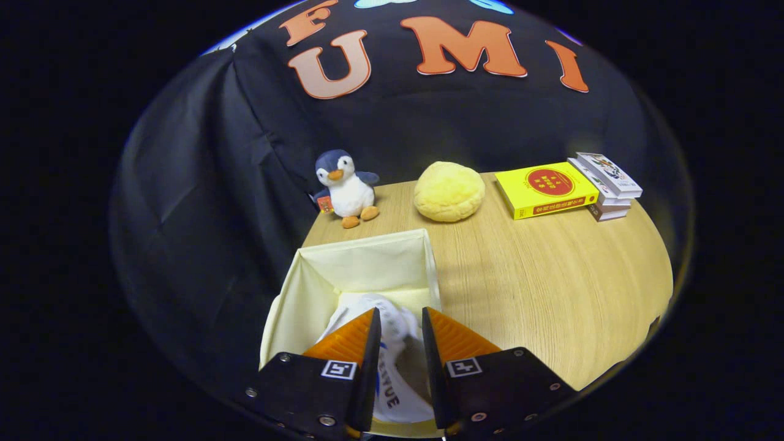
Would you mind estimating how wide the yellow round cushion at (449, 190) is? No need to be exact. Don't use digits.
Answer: Six inches.
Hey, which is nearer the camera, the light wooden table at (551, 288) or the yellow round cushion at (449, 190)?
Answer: The light wooden table.
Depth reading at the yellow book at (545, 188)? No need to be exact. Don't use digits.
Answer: Fifteen inches.
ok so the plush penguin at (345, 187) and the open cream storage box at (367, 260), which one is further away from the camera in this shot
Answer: The plush penguin.
